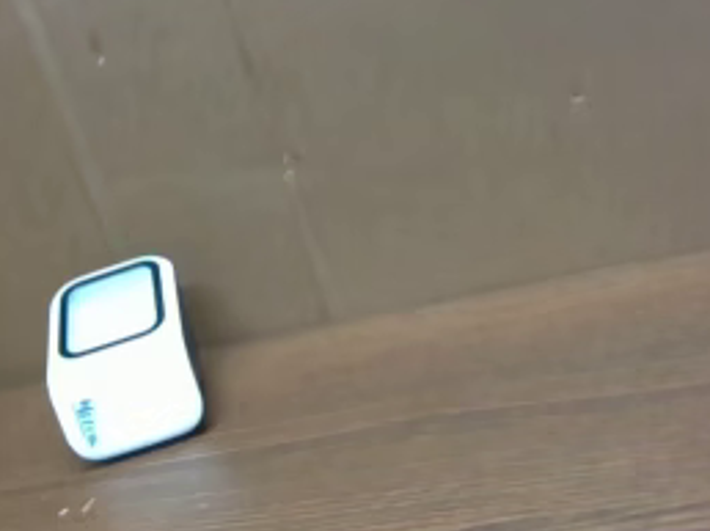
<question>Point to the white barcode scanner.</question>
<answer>[125, 361]</answer>
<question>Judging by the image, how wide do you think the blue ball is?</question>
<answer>No blue ball in view, so I can't say.</answer>
